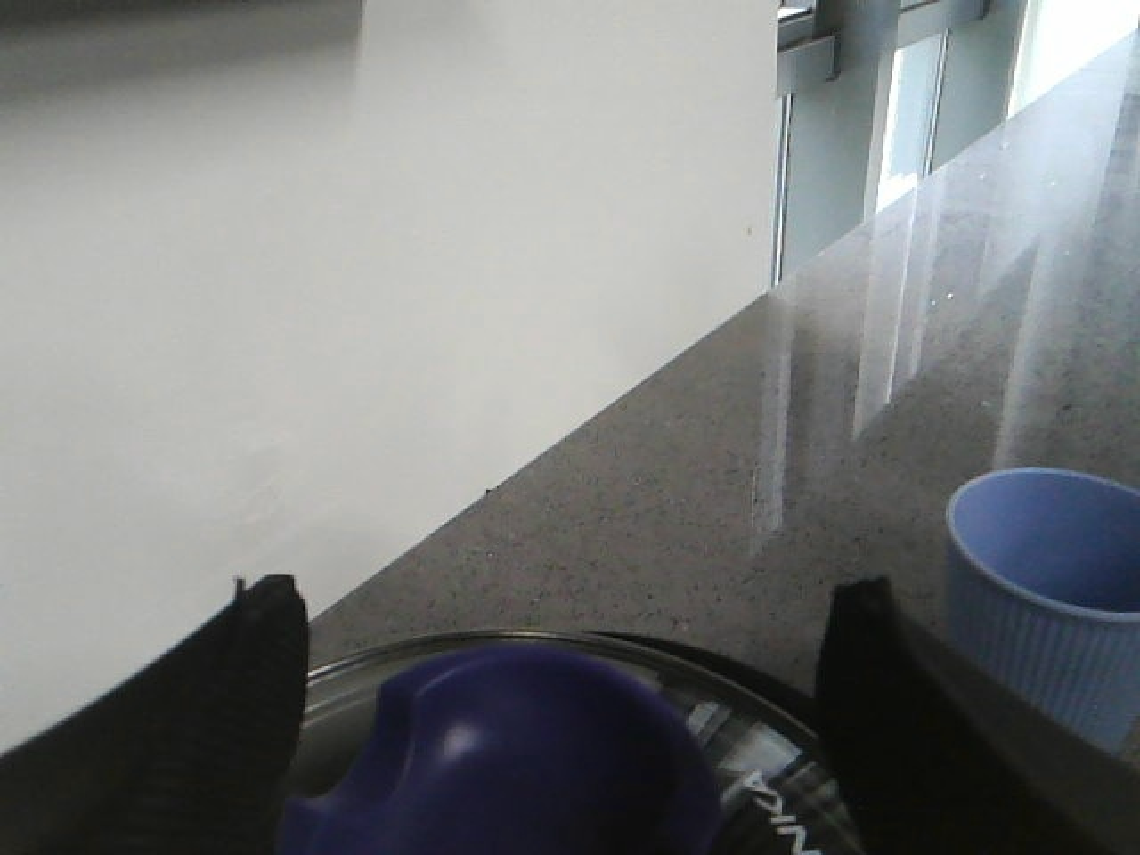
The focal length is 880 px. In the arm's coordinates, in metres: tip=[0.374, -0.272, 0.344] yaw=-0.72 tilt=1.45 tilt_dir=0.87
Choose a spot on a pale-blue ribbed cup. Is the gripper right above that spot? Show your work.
Pale-blue ribbed cup: pixel (1042, 569)
Spot straight below the gripper: (588, 800)
Gap right in the picture ≈ 0.169 m
Gap up in the picture ≈ 0.179 m
Picture right, in the arm's axes = (cos(yaw), sin(yaw)) = (cos(-0.72), sin(-0.72)) = (0.752, -0.659)
Picture up, in the arm's axes = (-sin(yaw), cos(yaw)) = (0.659, 0.752)
Move = gap right * picture right + gap up * picture up = 0.169 * (0.752, -0.659) + 0.179 * (0.659, 0.752) = (0.245, 0.023) m
Goal = tip + move = (0.374, -0.272) + (0.245, 0.023) = (0.619, -0.249) m
Distance to move = sqrt(0.245^2 + 0.023^2) = 0.246 m
Lined up (within 0.02 m)? 0.246 >= 0.02, so no
